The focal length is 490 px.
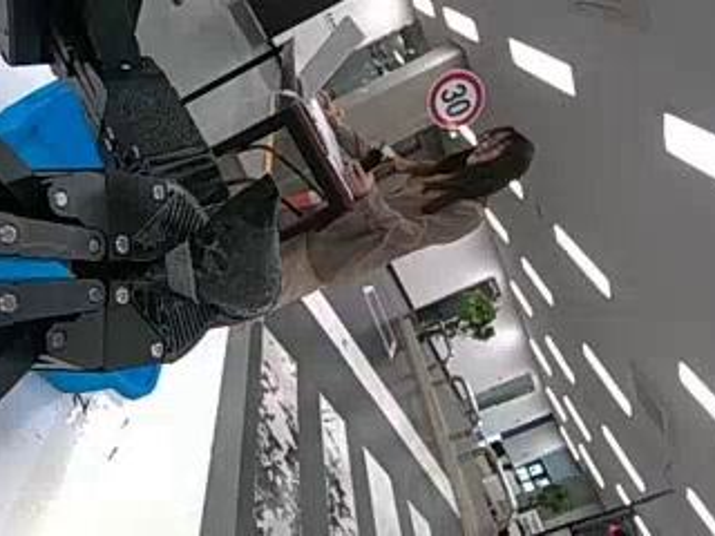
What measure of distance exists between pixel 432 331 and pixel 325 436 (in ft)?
20.998

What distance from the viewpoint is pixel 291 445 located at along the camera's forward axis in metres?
2.644

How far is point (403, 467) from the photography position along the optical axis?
4.551 m

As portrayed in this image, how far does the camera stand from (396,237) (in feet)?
5.022

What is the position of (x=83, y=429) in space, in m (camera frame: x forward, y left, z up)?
(0.444, 0.248, -0.147)

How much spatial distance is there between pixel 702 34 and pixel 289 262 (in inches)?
95.92

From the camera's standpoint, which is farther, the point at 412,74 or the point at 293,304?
the point at 412,74

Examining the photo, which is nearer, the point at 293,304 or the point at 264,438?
the point at 264,438

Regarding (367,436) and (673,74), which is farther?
(367,436)

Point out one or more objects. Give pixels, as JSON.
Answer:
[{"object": "dull black packet", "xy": [244, 253]}]

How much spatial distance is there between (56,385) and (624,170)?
430.7 cm

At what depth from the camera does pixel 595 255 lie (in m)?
5.311

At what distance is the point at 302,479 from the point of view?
258.5 cm

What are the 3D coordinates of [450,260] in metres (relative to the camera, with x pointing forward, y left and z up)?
(9.313, -1.788, 0.152)

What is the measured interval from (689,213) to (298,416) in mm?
2897

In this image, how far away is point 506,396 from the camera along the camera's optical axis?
9.834 meters

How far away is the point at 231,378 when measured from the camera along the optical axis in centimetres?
239.3

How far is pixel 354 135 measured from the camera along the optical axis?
5.979ft
